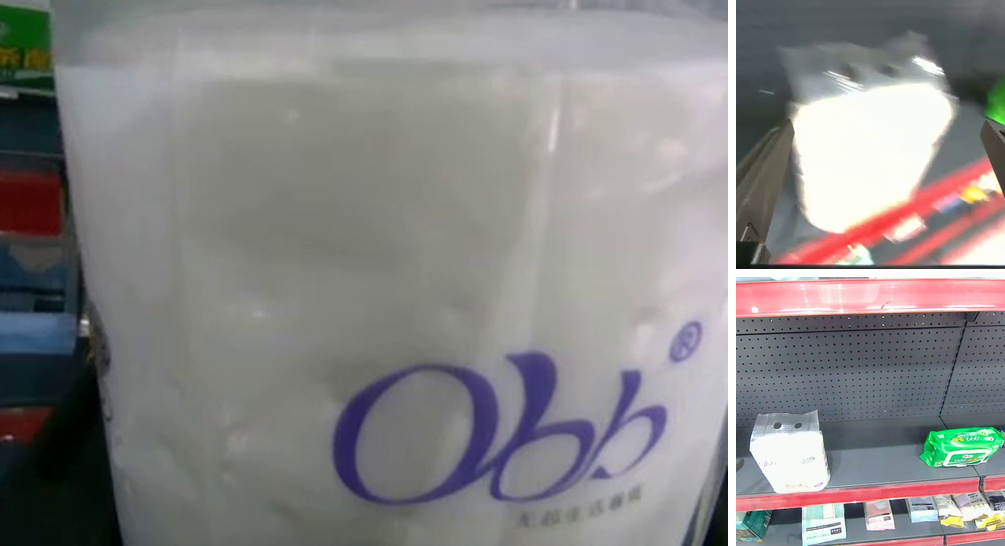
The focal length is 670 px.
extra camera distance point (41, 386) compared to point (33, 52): 0.36 meters
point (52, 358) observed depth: 0.69 meters
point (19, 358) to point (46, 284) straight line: 0.08 meters
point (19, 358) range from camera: 0.68 meters
